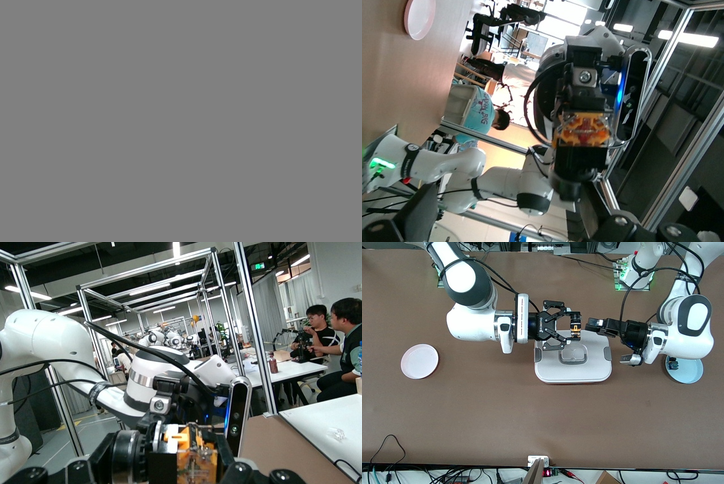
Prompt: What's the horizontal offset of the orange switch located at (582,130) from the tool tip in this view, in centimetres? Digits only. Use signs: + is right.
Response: +4.2

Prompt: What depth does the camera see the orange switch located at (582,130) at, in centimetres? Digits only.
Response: 13.3

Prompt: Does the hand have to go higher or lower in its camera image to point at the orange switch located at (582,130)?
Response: up

